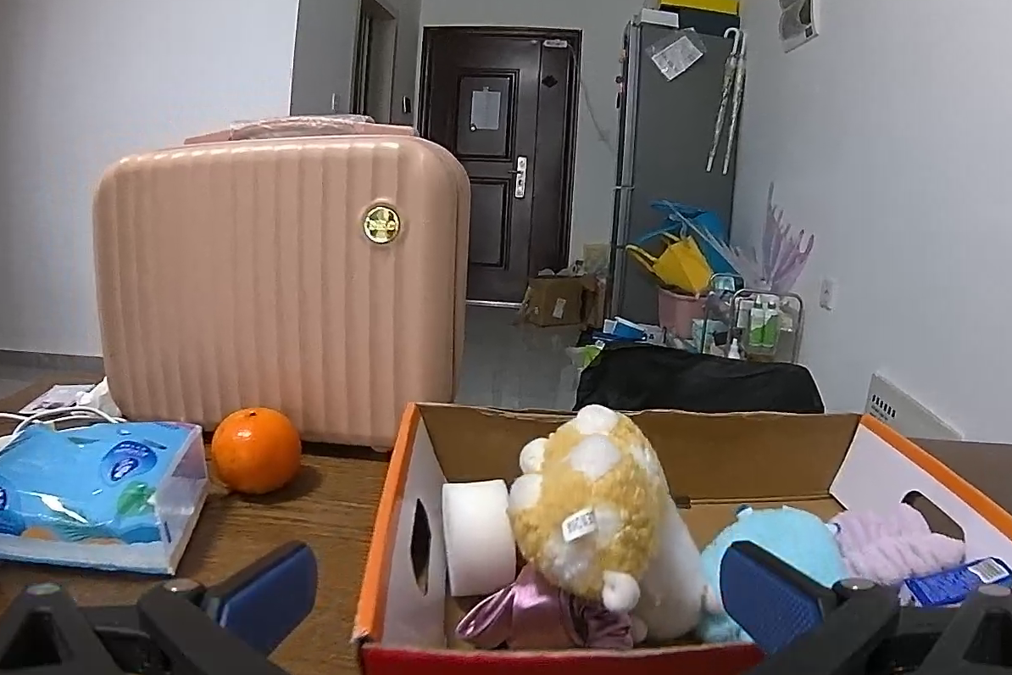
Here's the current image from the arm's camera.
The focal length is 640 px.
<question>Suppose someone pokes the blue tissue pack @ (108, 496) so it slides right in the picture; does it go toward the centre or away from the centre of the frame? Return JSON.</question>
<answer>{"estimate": "toward the centre"}</answer>
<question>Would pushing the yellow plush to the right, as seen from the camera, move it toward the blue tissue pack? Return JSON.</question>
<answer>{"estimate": "no"}</answer>
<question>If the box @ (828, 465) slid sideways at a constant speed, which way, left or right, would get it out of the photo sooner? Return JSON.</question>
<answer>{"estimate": "right"}</answer>
